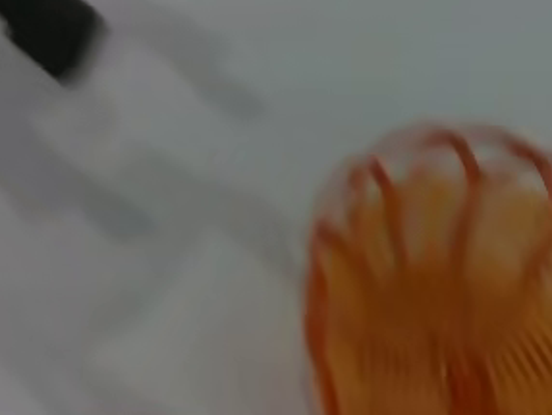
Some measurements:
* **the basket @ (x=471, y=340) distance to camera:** 335 mm
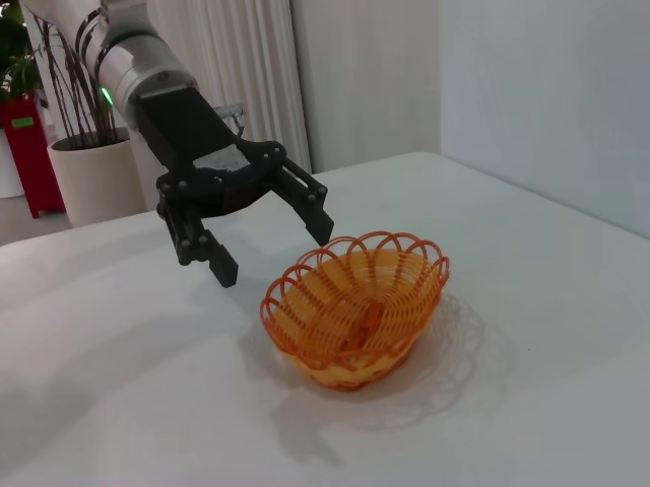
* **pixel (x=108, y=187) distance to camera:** 1897 mm
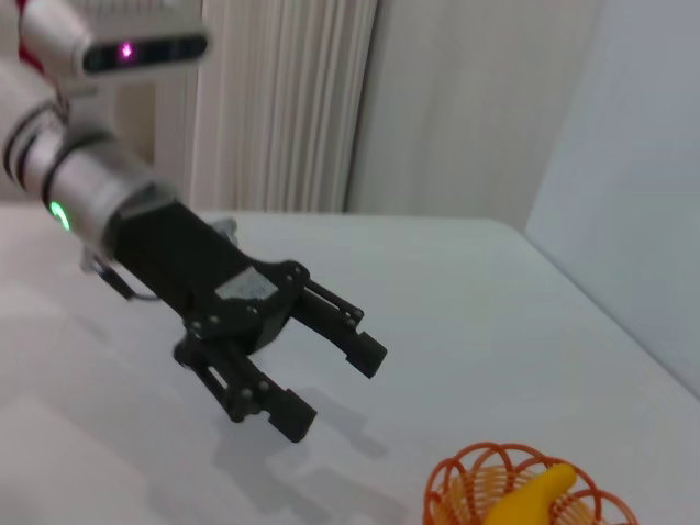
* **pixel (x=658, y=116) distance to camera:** 569 mm
